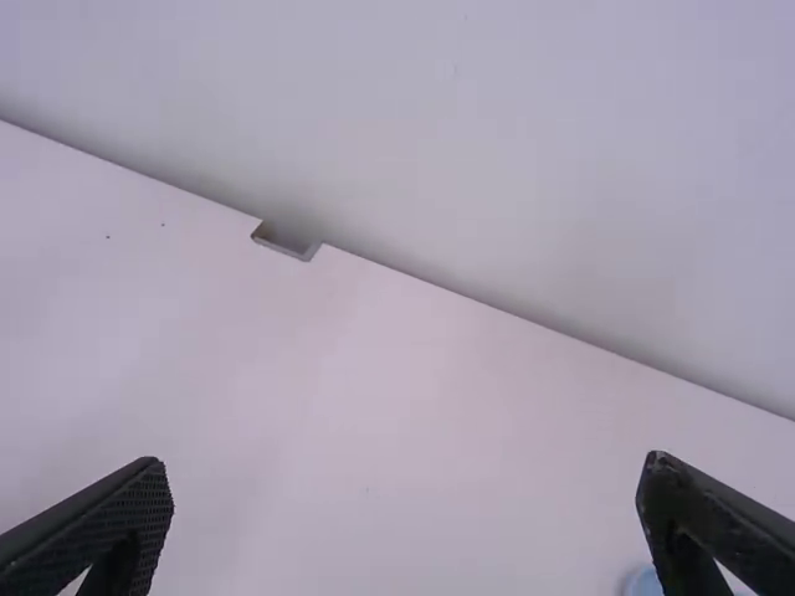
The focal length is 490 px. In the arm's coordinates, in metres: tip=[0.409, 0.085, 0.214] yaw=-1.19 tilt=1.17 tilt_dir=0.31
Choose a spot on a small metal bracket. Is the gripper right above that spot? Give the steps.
Small metal bracket: at (287, 240)
Spot straight below the gripper: below the picture
Error right in the picture ≈ -0.075 m
Error up in the picture ≈ 0.339 m
Picture right, in the arm's axes = (cos(yaw), sin(yaw)) = (cos(-1.19), sin(-1.19)) = (0.372, -0.928)
Picture up, in the arm's axes = (-sin(yaw), cos(yaw)) = (0.928, 0.372)
Move = error right × picture right + error up × picture up = -0.075 × (0.372, -0.928) + 0.339 × (0.928, 0.372) = (0.287, 0.196) m
Target = tip + move = (0.409, 0.085) + (0.287, 0.196) = (0.696, 0.281) m
Length of the move = √(0.287² + 0.196²) = 0.348 m
Lined up (within 0.02 m)? 0.348 ≥ 0.02, so no
